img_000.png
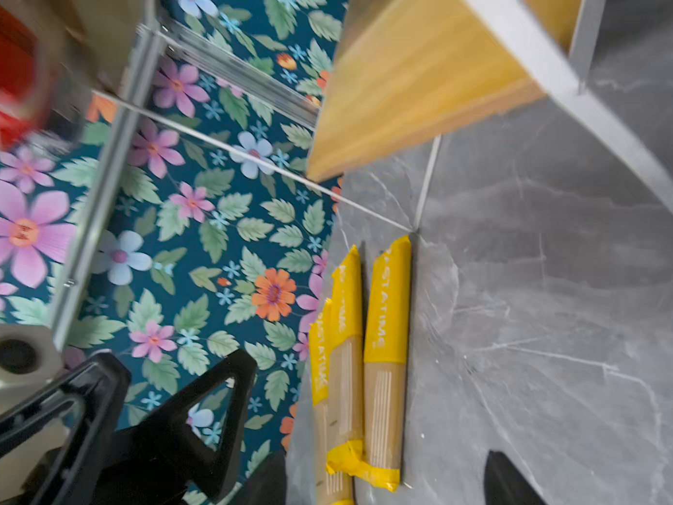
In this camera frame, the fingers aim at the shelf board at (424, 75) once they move up.
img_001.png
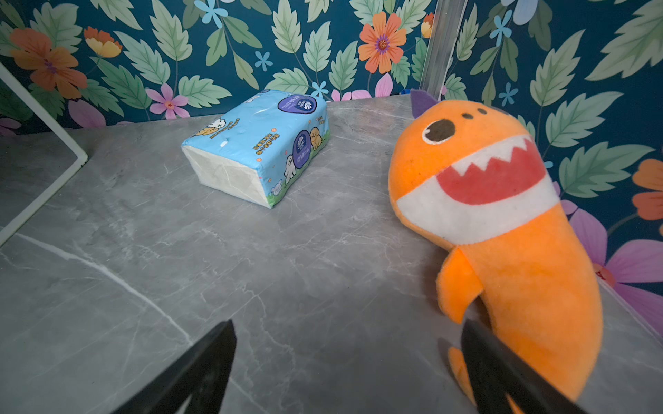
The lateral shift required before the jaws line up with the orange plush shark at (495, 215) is 0.096 m right.
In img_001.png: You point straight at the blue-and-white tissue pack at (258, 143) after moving 0.081 m left and 0.034 m up.
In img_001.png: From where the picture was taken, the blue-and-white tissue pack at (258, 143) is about 0.219 m away.
